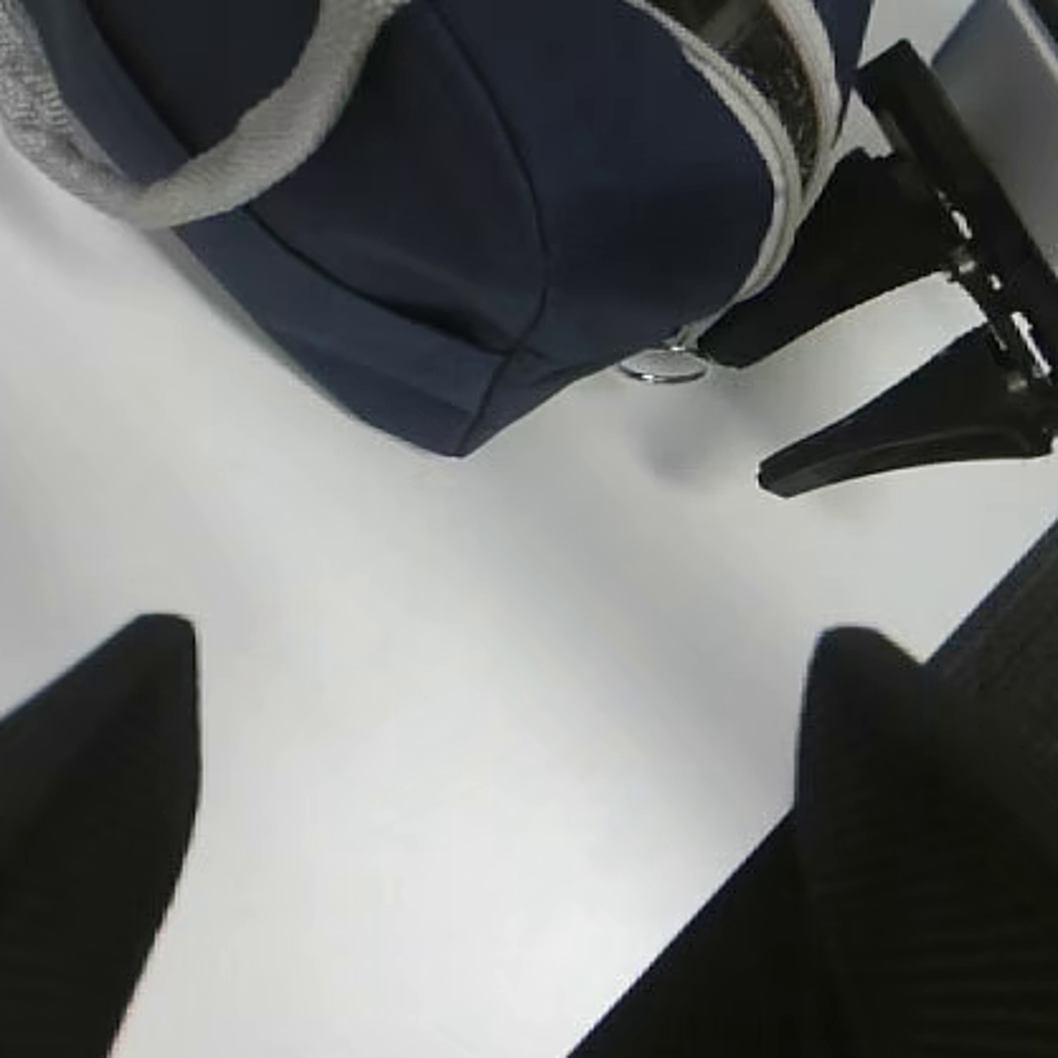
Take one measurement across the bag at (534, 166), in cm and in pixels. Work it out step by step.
Actual size ≈ 18.2 cm
Edge pixels: (39, 166), (830, 166)
Size in the image = 830 − 39 = 791 px
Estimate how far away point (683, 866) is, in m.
0.359
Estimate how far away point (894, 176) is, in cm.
28.5
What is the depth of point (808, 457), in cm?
30.4
